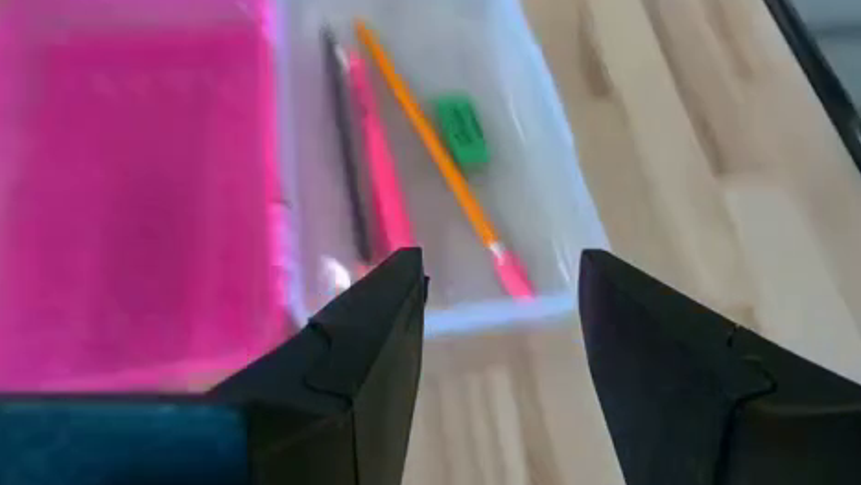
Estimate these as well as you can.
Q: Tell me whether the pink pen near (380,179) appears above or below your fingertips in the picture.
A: above
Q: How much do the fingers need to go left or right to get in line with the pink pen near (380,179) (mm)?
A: left by 48
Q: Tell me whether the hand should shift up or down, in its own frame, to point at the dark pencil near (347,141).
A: down
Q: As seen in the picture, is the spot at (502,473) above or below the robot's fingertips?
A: below
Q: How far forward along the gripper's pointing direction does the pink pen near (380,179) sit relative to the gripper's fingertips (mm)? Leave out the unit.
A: 171
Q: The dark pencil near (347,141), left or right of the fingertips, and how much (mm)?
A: left by 67
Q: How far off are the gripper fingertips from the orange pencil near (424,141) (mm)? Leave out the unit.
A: 199
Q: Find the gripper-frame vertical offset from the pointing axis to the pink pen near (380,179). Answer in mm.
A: down by 44
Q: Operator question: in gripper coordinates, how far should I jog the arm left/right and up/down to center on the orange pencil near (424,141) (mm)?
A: left by 28; down by 32
